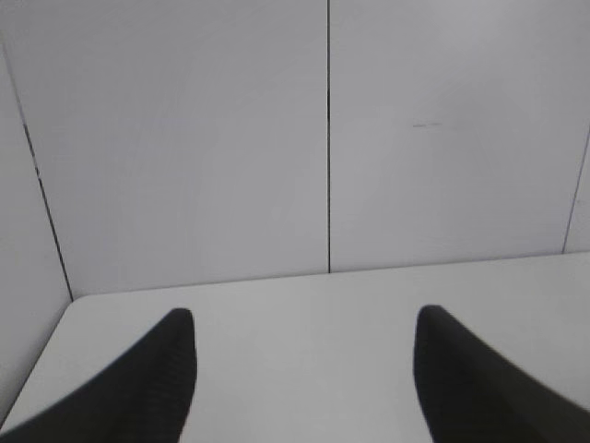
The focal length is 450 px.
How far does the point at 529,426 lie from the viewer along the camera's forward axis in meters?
0.068

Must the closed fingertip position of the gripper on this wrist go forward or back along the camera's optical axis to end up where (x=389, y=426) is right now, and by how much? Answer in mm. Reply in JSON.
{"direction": "forward", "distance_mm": 338}

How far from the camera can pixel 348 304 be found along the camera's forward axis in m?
0.646

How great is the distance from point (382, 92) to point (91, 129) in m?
0.388

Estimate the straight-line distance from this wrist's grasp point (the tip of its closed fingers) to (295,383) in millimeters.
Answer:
431

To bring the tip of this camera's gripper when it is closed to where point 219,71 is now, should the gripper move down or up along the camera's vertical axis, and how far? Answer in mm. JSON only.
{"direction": "up", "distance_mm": 208}

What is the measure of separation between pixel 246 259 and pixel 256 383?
218 millimetres

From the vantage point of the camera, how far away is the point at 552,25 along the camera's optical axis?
595 millimetres

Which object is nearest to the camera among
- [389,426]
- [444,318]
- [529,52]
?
[444,318]

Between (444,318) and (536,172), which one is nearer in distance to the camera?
(444,318)

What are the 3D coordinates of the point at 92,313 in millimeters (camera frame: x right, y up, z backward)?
(-295, -156, -668)

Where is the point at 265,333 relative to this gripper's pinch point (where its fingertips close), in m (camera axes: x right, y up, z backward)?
(-0.041, -0.132, -0.480)

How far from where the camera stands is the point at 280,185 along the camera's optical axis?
0.655m

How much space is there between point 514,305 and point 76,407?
0.648 m

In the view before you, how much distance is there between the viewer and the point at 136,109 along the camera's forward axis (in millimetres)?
594

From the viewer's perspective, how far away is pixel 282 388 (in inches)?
20.17

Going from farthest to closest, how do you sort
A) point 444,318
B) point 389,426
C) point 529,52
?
point 529,52, point 389,426, point 444,318

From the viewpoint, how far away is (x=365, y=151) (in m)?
0.643

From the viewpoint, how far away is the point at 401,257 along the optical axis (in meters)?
0.726

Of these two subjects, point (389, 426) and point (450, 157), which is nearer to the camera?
point (389, 426)

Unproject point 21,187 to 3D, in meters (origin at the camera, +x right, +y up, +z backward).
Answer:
(-0.346, 0.024, -0.580)

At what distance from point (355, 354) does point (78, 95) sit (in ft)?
1.557

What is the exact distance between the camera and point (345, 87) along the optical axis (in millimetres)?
602

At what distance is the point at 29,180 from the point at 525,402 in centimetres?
65.2

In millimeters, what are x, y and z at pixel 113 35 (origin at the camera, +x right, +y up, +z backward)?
(-220, 208, -556)

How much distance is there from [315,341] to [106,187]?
35.5cm

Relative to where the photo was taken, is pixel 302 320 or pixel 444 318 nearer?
pixel 444 318
